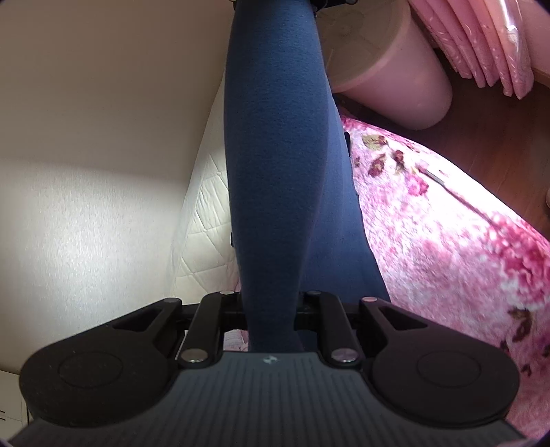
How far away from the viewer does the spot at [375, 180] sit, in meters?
0.535
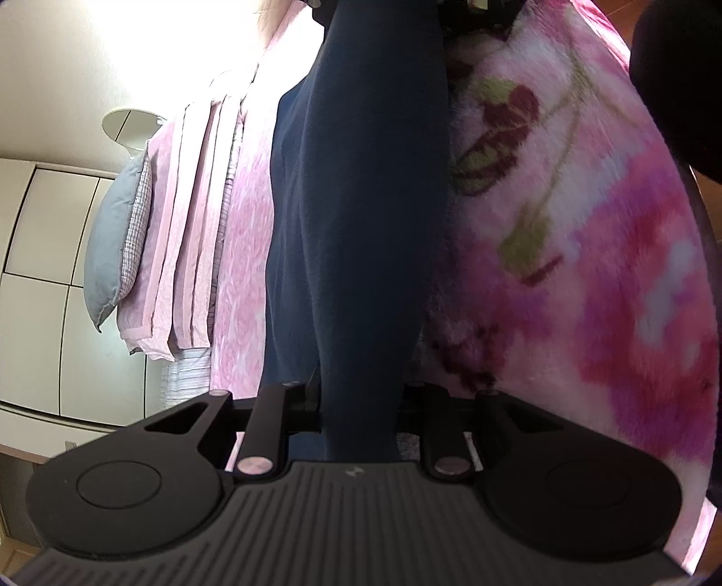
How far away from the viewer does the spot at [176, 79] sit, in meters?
1.046
